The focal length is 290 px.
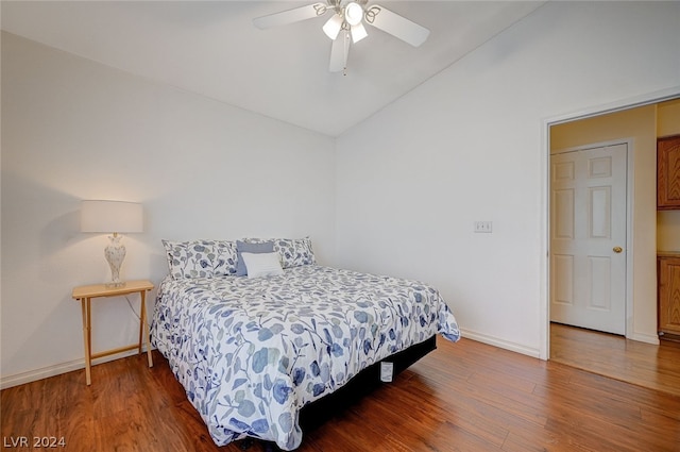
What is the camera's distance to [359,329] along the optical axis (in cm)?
166

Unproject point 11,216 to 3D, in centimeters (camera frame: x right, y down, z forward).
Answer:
(-238, -7, 208)

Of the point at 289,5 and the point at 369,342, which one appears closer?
the point at 369,342

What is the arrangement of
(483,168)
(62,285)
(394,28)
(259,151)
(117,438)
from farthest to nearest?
(259,151) → (483,168) → (62,285) → (394,28) → (117,438)

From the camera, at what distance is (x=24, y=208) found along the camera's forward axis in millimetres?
2125

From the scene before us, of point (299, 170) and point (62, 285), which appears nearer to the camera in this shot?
point (62, 285)

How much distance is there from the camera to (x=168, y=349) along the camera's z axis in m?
2.20

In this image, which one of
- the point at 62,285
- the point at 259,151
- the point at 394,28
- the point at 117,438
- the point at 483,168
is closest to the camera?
the point at 117,438

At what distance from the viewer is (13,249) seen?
208cm

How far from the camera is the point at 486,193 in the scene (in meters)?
2.87

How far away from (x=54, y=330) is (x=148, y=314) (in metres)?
0.61

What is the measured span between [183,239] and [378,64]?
265 cm

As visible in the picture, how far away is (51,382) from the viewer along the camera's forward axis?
212 centimetres

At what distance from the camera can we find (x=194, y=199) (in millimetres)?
2963

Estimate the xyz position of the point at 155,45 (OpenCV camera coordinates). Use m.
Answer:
(-1.48, -1.45, 2.30)

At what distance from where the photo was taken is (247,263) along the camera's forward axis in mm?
2736

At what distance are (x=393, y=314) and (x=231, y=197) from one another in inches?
88.9

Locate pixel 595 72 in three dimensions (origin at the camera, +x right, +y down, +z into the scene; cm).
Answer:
(202, -121, 227)

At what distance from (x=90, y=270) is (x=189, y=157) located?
51.5 inches

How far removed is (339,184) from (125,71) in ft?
8.93

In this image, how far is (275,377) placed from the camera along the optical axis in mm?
1245

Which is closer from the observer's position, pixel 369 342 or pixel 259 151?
pixel 369 342

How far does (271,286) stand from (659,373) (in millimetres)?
3105
